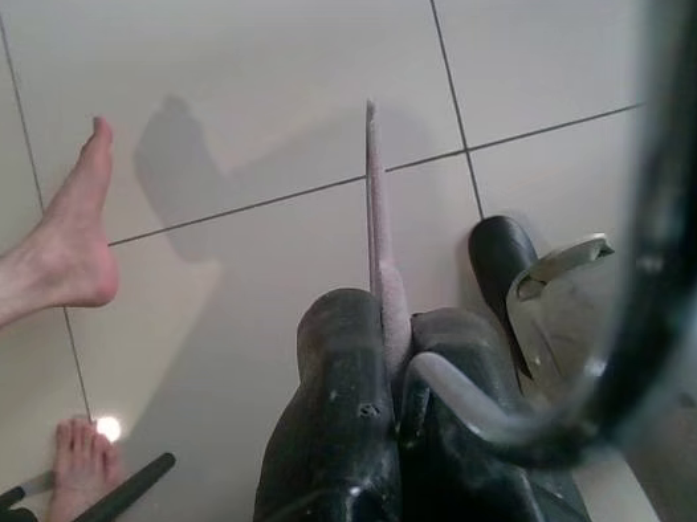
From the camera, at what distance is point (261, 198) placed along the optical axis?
654 mm

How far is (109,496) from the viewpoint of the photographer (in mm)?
544

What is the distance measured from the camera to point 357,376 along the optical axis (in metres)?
0.068

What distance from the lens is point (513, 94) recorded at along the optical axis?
0.616 meters

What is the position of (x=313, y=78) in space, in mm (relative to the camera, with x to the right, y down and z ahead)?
(-42, -220, 652)

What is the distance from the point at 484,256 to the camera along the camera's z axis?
0.592 meters

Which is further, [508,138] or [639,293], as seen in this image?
[508,138]

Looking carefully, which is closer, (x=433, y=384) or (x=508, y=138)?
(x=433, y=384)

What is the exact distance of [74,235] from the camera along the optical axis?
1.775 ft

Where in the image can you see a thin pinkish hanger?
(376, 219)

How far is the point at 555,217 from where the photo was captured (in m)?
0.601

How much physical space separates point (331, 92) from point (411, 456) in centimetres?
62.4

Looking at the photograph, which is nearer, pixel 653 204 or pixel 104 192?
pixel 653 204

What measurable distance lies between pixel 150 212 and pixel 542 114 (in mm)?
489

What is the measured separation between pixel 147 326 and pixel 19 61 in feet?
1.315

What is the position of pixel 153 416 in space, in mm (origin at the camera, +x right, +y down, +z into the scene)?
(-245, 196, 669)

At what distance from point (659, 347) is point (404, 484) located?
0.116 ft

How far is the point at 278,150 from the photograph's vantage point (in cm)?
65.4
